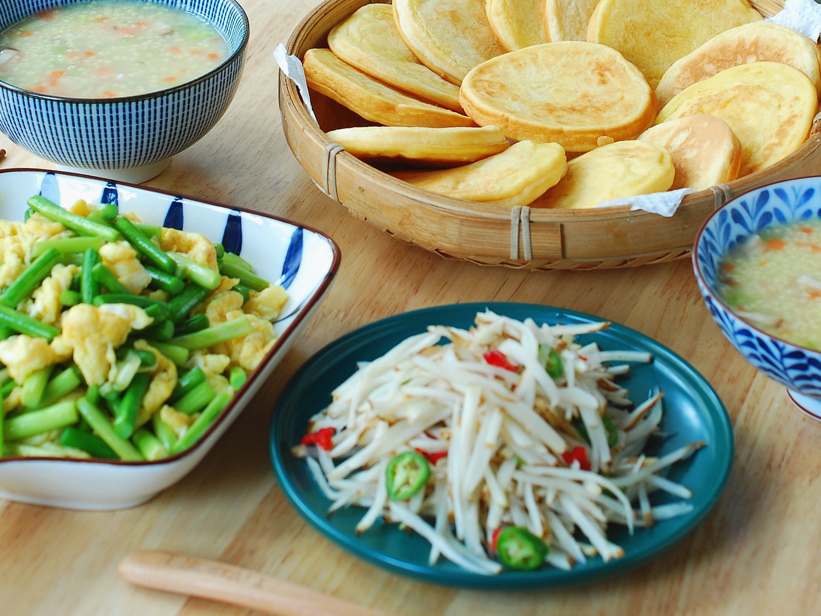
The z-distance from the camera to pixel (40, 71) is 35 inches.
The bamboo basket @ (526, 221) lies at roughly 32 inches from the camera.
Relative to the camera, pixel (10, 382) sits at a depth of 29 inches.
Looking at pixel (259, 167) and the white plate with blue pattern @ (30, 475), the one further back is pixel (259, 167).
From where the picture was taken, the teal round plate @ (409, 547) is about 28 inches away.
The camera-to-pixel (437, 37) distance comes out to 37 inches.
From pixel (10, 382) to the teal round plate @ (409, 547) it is 6 inches.
